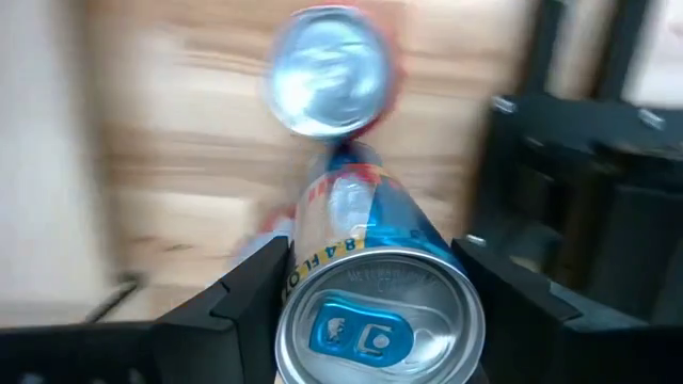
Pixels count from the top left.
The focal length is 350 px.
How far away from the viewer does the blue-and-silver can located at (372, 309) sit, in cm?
Its depth is about 8.1 centimeters.
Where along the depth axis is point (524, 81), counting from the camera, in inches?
The depth is 9.8 inches.
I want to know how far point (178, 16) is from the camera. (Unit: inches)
Close to 10.1 inches.
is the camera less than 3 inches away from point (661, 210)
Nope.
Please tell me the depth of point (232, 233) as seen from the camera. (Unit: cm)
Around 30.6 centimeters.
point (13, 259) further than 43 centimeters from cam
Nope.
